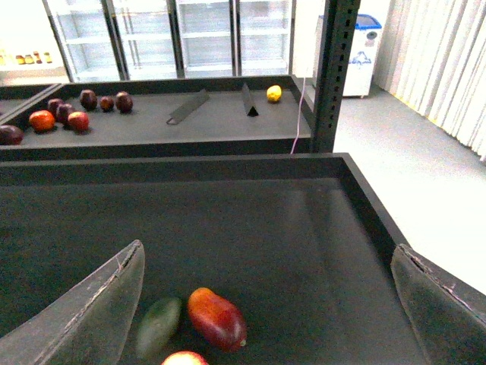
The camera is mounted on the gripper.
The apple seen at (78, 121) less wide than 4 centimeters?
nope
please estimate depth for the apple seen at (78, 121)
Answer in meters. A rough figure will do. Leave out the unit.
1.17
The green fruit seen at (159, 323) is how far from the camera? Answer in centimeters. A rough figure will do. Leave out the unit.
46
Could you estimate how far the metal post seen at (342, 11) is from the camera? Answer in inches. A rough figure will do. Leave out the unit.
26
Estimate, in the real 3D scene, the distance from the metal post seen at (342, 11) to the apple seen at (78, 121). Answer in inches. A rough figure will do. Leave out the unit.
40
